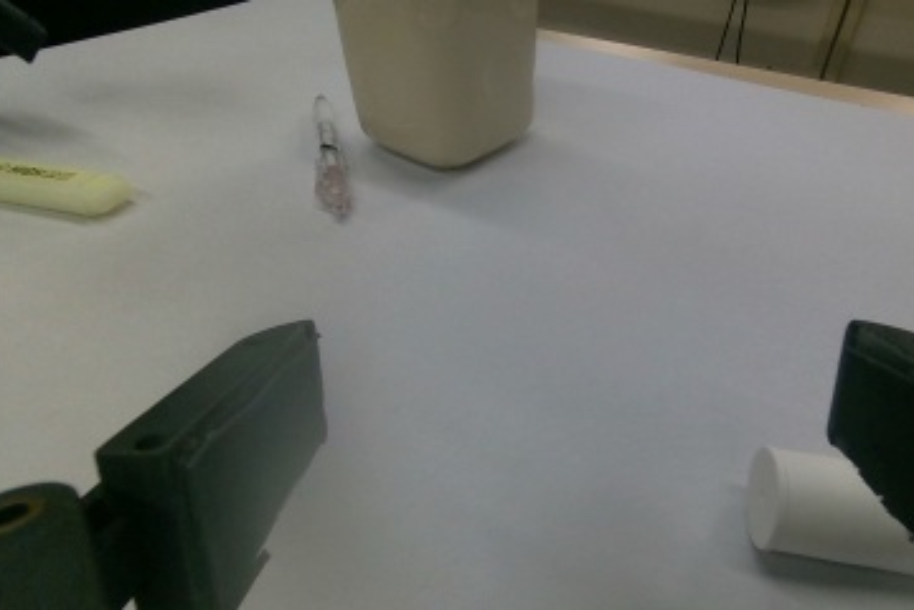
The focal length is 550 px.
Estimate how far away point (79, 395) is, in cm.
17.9
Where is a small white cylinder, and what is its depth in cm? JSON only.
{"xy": [818, 517], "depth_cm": 12.6}
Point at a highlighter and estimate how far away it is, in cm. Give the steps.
Location: (59, 189)
Opposite edges: (54, 208), (61, 168)
Size in pixels = √((61 − 54)² + (208 − 168)²) = 41 px
Real size ≈ 2.0 cm
Depth = focal length × real size / size in pixels = 550 × 2.0 / 41 = 26.8 cm
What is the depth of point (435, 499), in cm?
15.1
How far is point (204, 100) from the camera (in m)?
0.37
